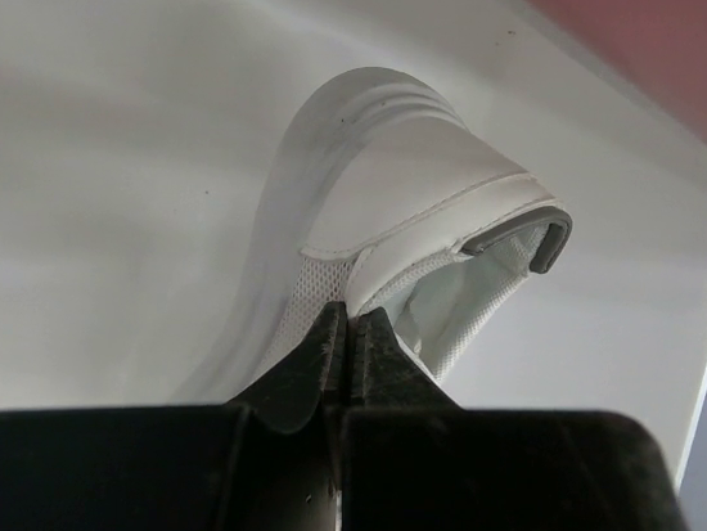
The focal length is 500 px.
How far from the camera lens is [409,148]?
0.492 ft

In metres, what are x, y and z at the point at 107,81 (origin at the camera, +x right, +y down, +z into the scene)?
(-0.104, -0.078, 0.215)

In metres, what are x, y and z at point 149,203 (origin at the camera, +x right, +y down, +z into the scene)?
(-0.092, -0.028, 0.231)

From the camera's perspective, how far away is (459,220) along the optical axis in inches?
5.12

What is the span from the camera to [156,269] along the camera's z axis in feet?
0.78

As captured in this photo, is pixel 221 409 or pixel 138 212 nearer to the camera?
pixel 221 409

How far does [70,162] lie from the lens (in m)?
0.21

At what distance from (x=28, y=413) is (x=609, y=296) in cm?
26.5

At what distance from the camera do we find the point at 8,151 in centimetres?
20.1

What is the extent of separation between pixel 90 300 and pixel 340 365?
0.563 ft

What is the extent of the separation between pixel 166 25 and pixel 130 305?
12.7 cm

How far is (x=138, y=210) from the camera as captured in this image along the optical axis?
22.9 cm

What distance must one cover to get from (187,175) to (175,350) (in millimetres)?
85

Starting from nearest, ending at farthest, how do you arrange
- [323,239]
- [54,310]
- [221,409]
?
[221,409] < [323,239] < [54,310]

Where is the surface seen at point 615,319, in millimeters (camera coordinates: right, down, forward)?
(132, 27, 248)

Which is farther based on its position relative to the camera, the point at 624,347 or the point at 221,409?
the point at 624,347

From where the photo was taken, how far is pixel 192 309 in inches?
9.85

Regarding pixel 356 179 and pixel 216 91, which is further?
pixel 216 91

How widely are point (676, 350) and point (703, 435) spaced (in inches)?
18.68

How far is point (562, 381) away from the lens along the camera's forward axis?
26.7 centimetres

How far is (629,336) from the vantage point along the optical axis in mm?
242

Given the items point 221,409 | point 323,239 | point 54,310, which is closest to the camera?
point 221,409

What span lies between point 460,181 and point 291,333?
0.215 feet
